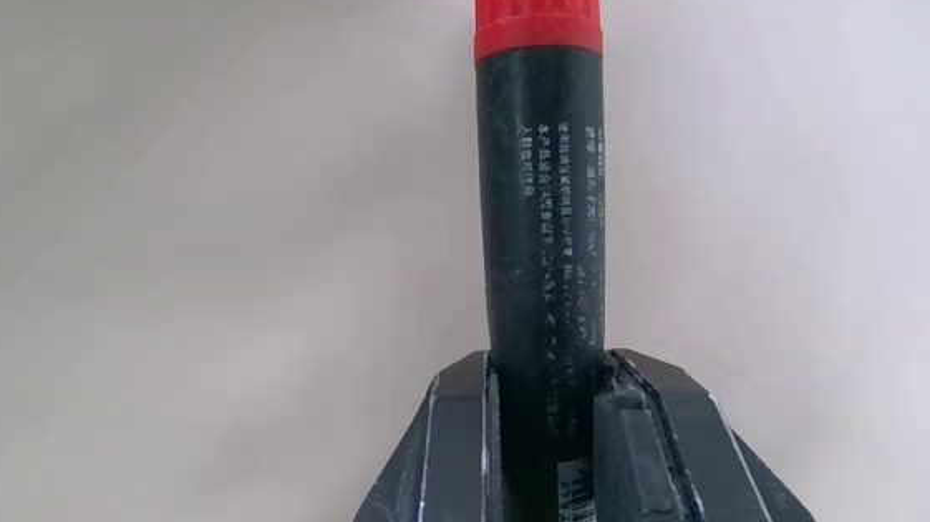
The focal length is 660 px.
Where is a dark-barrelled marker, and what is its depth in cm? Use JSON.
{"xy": [537, 40], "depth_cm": 7.8}
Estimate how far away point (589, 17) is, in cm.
8.1
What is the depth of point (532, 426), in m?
0.086
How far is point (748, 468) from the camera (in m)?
0.066
